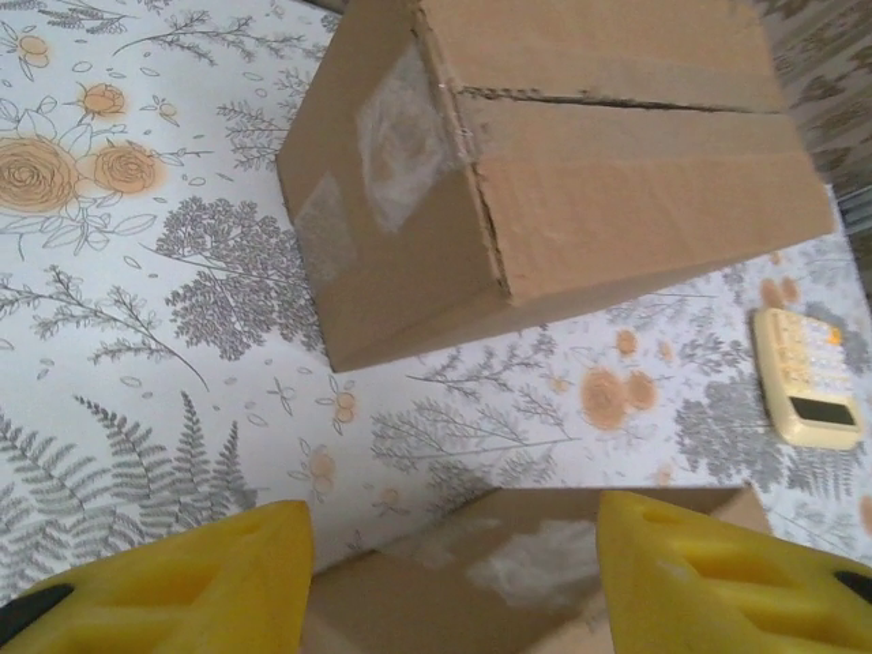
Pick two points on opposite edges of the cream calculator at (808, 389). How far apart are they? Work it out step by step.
True size ≈ 12.9 cm
Edges: (790, 312), (822, 447)
Size in the image = √((822 − 790)² + (447 − 312)²) = 139 px
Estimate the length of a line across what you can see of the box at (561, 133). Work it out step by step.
True size ≈ 27.2 cm
Edges: (286, 202), (774, 81)
Size in the image = √((774 − 286)² + (202 − 81)²) = 503 px
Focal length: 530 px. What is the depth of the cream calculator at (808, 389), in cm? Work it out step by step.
Depth = focal length × true size ÷ size in the image = 530 × 12.9 ÷ 139 = 49.2 cm
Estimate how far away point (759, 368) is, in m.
0.496
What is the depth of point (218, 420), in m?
0.261
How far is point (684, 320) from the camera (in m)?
0.464
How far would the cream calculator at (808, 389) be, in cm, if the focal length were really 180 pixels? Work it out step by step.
Depth = focal length × true size ÷ size in the image = 180 × 12.9 ÷ 139 = 16.7 cm
